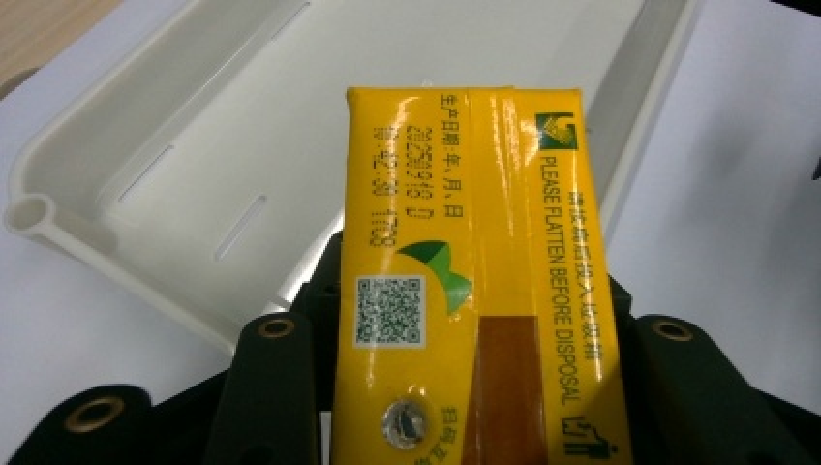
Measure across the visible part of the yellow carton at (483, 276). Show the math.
Actual size ≈ 4.6 cm
Edges: (343, 276), (607, 276)
Size in pixels = 607 − 343 = 264 px
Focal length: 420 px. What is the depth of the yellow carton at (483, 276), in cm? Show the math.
Depth = focal length × actual size / size in pixels = 420 × 4.6 / 264 = 7.3 cm
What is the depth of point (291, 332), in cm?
7.2
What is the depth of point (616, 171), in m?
0.17
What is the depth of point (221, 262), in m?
0.18
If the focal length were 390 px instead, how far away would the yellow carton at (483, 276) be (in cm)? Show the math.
Depth = focal length × actual size / size in pixels = 390 × 4.6 / 264 = 6.8 cm
